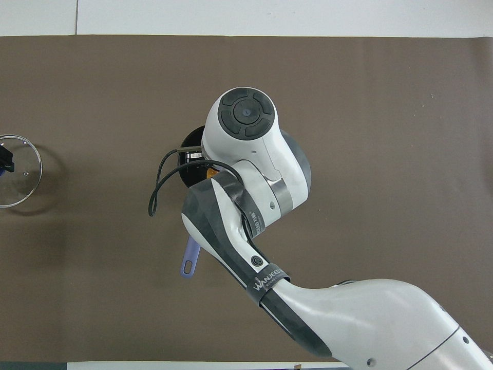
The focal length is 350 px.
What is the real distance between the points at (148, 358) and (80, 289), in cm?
22.4
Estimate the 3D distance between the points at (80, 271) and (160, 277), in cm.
18.9
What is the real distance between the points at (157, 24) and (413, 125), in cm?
69.5
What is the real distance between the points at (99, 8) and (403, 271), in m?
1.002
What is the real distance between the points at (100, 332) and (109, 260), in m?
0.164
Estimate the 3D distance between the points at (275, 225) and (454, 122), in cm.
51.8
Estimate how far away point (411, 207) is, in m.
0.848
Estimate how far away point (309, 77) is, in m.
0.884
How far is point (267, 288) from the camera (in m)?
0.386
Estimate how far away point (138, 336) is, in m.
0.819
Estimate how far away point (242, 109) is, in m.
0.418
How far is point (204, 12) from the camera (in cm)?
91.3
